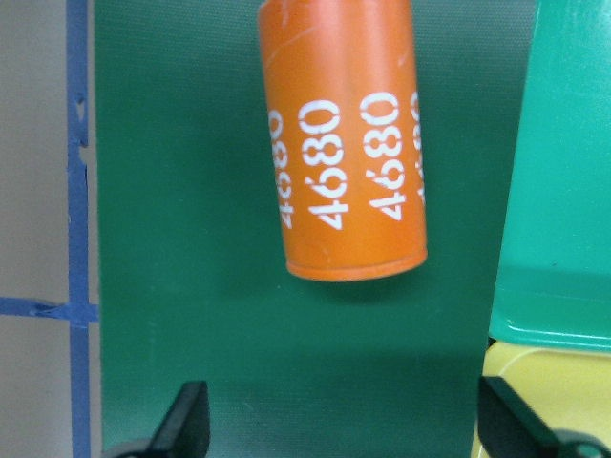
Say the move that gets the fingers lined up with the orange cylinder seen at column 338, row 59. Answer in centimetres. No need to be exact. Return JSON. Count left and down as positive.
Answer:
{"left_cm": 0, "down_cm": -11}
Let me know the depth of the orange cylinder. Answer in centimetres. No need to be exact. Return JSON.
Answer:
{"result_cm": 12}
